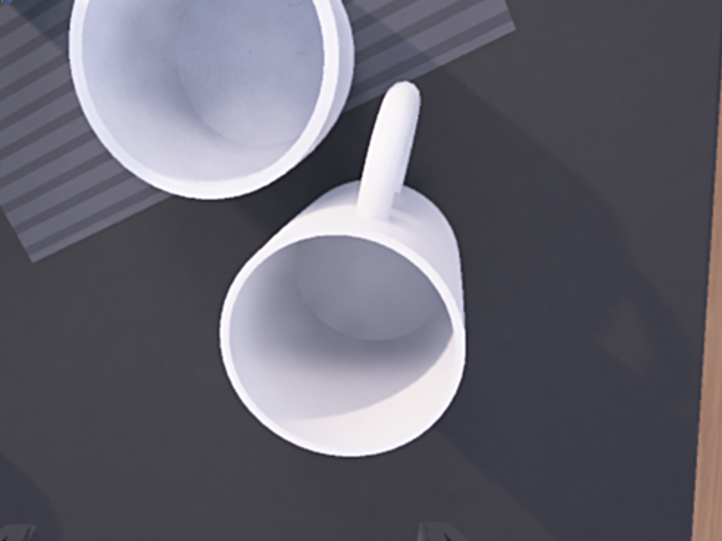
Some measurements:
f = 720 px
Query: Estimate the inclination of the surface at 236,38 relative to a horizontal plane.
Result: 0°
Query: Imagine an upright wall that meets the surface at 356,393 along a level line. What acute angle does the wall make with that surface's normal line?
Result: 89°
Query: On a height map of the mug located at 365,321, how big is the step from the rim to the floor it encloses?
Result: 8.8 cm
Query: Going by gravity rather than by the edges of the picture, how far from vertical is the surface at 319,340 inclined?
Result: 1°
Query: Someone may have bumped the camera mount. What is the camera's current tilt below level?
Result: 73°
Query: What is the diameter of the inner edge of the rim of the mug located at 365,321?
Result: 6.7 cm
